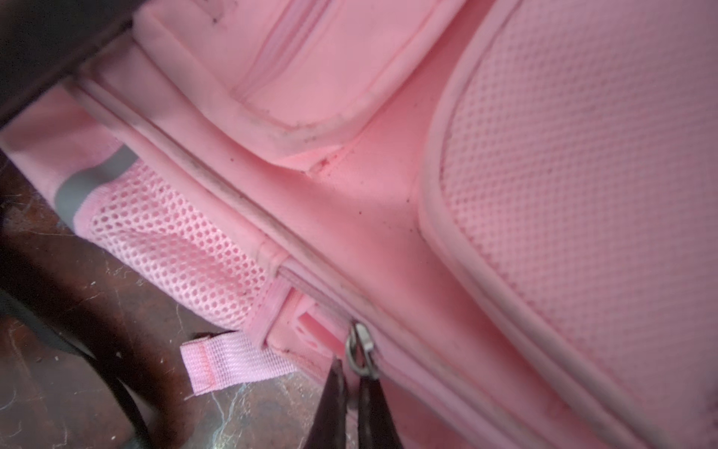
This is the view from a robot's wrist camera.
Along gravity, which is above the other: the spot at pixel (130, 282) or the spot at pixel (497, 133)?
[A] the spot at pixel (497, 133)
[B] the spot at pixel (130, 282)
[A]
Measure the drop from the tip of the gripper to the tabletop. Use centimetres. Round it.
3 centimetres
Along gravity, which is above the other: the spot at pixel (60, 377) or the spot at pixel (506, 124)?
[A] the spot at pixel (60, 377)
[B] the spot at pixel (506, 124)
[B]
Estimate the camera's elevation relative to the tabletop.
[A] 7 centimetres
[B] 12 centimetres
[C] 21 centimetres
[B]
